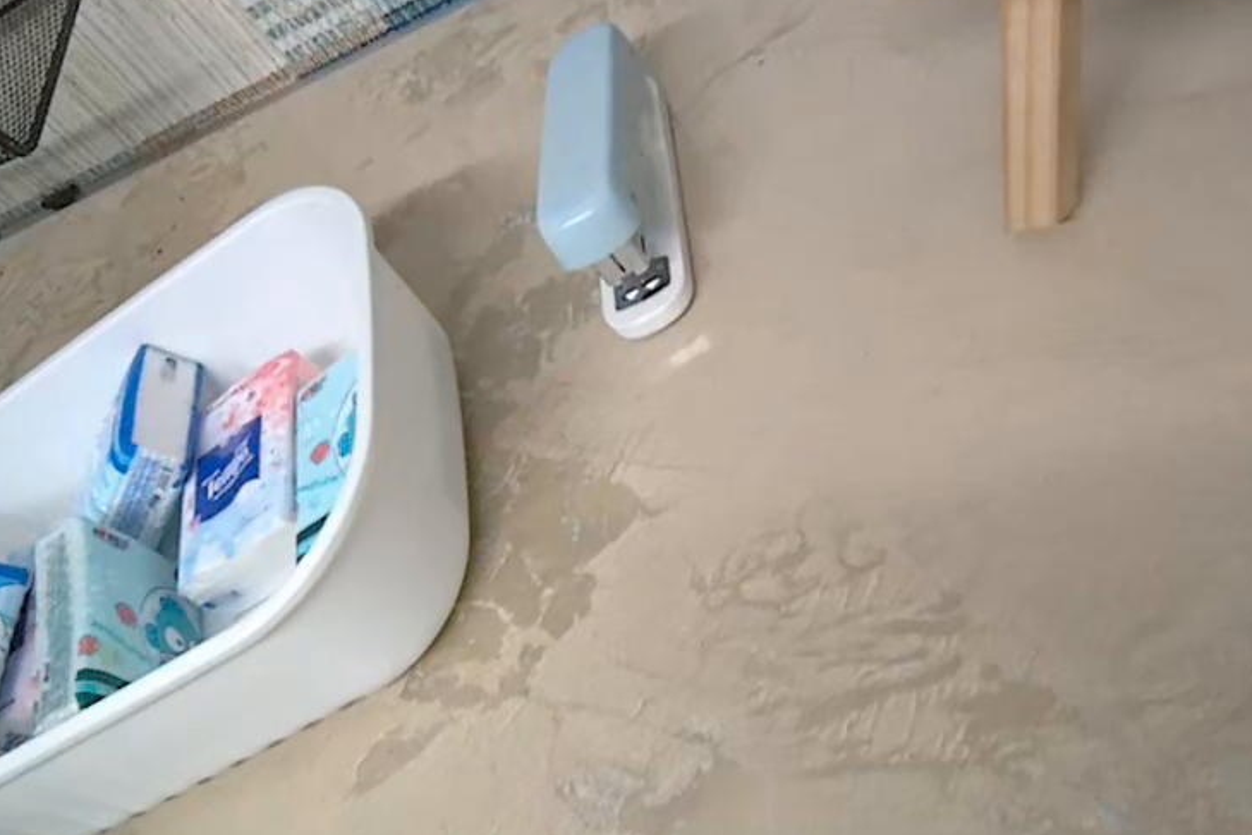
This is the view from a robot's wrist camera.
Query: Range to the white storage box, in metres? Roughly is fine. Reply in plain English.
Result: Maybe 0.33 meters.
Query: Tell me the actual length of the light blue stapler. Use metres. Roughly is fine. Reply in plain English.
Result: It measures roughly 0.10 meters.
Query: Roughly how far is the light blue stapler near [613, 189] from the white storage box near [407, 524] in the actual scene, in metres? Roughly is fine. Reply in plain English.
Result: ~0.11 meters
